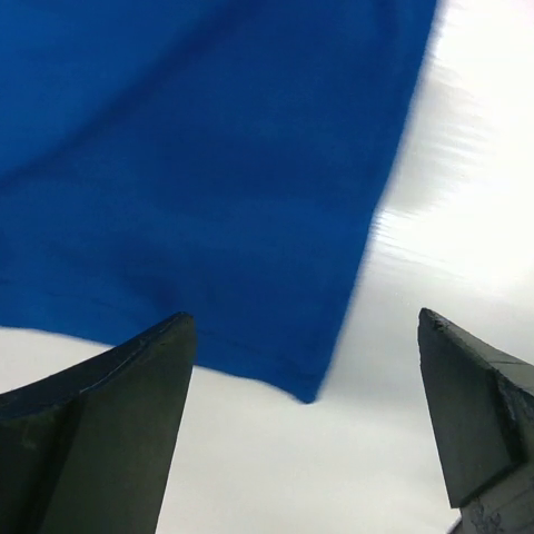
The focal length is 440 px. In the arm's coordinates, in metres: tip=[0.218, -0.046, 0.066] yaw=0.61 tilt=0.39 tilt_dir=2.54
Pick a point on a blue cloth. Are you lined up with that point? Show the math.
Blue cloth: pixel (154, 158)
Spot straight below the gripper: (322, 254)
Gap right in the image ≈ -0.071 m
Gap up in the image ≈ 0.042 m
Image right, in the arm's axes = (cos(yaw), sin(yaw)) = (cos(0.61), sin(0.61)) = (0.820, 0.573)
Image up, in the arm's axes = (-sin(yaw), cos(yaw)) = (-0.573, 0.820)
Move = gap right * image right + gap up * image up = -0.071 * (0.820, 0.573) + 0.042 * (-0.573, 0.820) = (-0.082, -0.006) m
Goal = tip + move = (0.218, -0.046) + (-0.082, -0.006) = (0.136, -0.052) m
Distance to move = sqrt((-0.082)^2 + (-0.006)^2) = 0.082 m
Lined up (within 0.02 m)? 0.082 >= 0.02, so no
